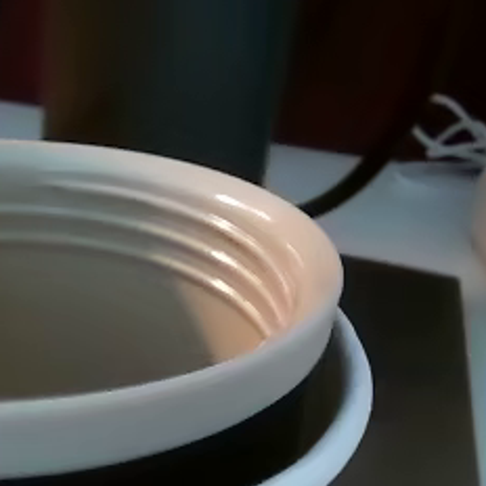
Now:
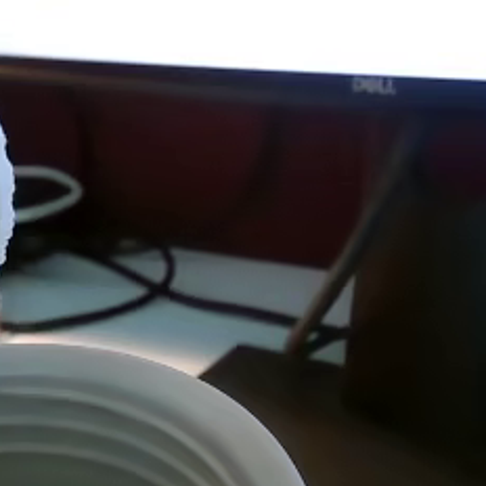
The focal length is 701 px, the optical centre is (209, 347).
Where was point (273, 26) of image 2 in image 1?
out of view
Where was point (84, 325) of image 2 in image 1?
out of view
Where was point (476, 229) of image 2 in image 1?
out of view
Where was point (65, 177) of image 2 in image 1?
out of view
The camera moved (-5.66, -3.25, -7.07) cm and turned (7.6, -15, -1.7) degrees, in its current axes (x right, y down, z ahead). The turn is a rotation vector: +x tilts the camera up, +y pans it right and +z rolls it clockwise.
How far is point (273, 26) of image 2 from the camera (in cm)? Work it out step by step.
Match in image 1: out of view, so can't triangulate
Depth by eye ~ 21.3 cm
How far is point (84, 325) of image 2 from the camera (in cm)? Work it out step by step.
Match in image 1: out of view, so can't triangulate
Depth by eye ~ 43.6 cm
